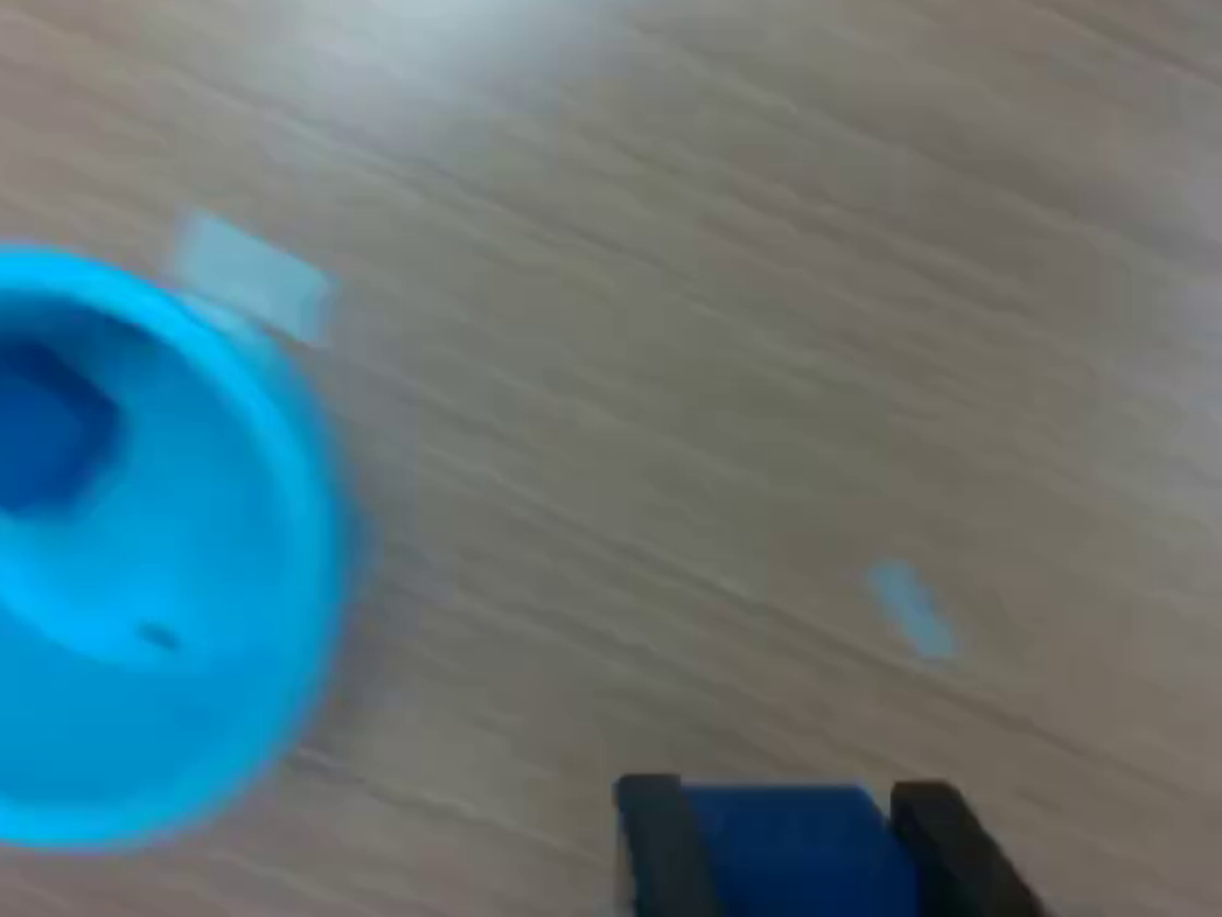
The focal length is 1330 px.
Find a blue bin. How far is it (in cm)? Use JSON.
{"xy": [70, 671], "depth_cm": 28.6}
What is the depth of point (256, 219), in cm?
29.2
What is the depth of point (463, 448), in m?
0.296
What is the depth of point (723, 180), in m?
0.288
